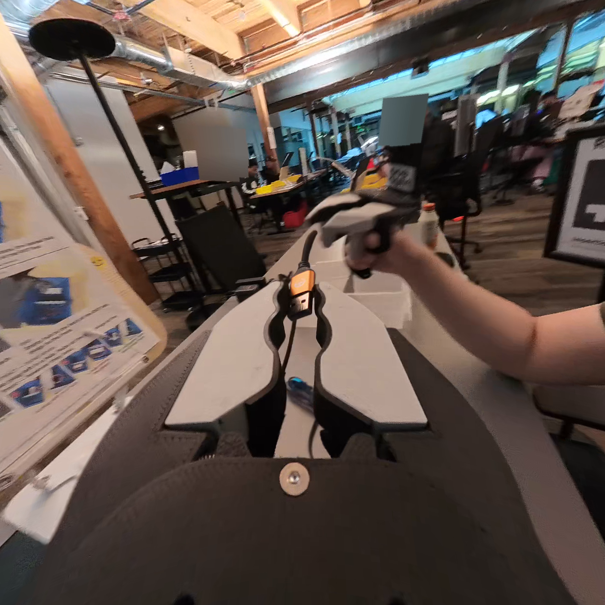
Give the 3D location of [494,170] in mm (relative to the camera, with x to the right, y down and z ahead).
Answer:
(2911, -1996, 3841)

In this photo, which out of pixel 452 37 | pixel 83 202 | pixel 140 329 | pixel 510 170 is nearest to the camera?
pixel 140 329

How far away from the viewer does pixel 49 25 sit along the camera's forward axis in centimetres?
125.3

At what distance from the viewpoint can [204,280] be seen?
2734 millimetres

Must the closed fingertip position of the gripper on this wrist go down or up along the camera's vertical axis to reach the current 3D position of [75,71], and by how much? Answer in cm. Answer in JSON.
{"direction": "up", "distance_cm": 338.7}

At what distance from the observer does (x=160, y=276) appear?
241.9cm

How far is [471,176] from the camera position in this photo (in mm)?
1848

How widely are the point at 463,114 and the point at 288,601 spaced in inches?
82.20

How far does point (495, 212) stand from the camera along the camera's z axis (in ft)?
10.765

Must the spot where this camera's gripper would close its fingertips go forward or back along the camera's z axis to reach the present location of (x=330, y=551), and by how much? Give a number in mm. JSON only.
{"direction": "back", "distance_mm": 103}

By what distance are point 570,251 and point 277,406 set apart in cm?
91.3

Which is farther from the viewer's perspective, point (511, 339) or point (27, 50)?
point (27, 50)

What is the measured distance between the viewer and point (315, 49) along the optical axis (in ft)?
15.294

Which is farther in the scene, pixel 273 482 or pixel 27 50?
pixel 27 50

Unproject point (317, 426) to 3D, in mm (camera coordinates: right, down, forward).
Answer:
(25, 200, 410)

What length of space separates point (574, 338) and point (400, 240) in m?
0.255

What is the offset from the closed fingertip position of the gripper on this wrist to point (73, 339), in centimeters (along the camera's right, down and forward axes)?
(-33.1, 6.3, 22.4)

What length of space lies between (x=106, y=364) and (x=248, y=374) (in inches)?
16.77

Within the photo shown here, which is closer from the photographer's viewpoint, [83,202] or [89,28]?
[89,28]

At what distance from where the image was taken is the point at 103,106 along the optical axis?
1.543 metres

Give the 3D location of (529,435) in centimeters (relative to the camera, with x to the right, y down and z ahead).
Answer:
(30.0, 17.6, 33.6)

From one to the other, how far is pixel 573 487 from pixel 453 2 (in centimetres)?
643.5

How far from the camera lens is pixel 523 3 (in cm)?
402.7

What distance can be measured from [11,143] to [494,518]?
5362 millimetres

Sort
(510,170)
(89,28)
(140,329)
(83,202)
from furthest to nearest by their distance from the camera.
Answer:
(510,170), (83,202), (89,28), (140,329)

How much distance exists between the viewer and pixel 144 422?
64 mm

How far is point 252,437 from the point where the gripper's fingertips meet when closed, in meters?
0.356
